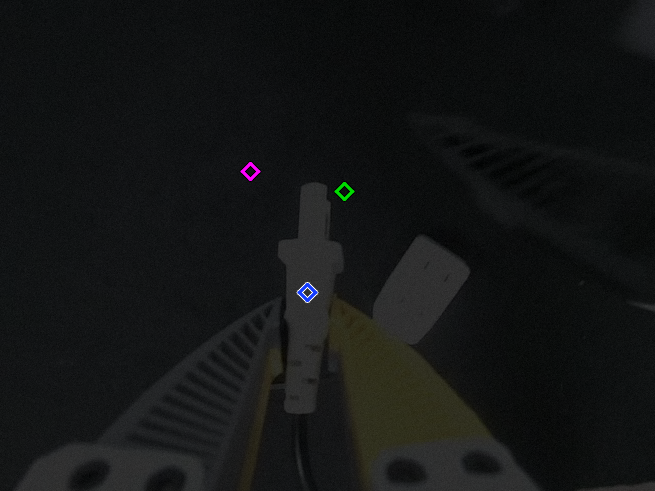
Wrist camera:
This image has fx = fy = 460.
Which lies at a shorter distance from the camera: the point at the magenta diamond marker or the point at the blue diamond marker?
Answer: the point at the blue diamond marker
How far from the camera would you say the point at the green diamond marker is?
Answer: 10.0 inches
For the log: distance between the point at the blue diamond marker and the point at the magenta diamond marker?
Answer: 6.0 inches
